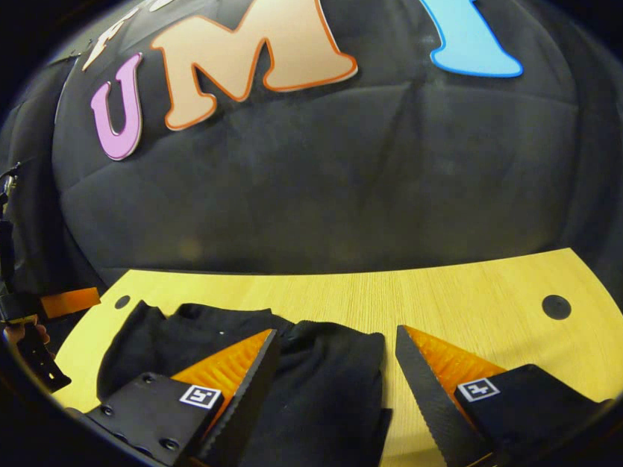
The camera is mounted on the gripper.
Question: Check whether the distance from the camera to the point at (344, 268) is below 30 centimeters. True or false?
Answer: False.

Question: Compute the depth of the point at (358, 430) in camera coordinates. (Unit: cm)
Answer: 13.9 centimeters.

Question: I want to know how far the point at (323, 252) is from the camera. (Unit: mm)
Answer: 444 millimeters.

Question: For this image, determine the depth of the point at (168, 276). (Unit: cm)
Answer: 49.5 centimeters.

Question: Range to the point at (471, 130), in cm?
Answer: 28.3 centimeters.

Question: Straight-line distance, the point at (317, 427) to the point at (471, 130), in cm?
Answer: 45.4 centimeters.

